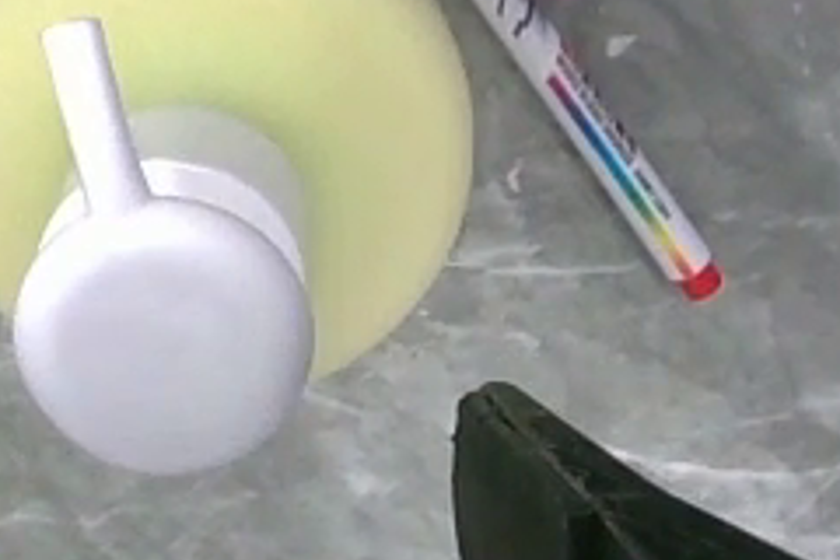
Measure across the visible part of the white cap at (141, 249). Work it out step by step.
Real size: about 2.5 cm
Opposite edges: (47, 240), (297, 266)
Apparent size = sqrt((297 - 47)^2 + (266 - 240)^2) = 251 px
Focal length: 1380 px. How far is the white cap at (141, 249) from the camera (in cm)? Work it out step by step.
Distance = focal length * real size / apparent size = 1380 * 2.5 / 251 = 13.7 cm
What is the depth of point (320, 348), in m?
0.19
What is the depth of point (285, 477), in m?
0.34
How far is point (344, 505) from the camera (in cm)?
34.0
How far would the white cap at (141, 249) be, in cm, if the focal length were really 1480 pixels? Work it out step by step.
Distance = focal length * real size / apparent size = 1480 * 2.5 / 251 = 14.7 cm
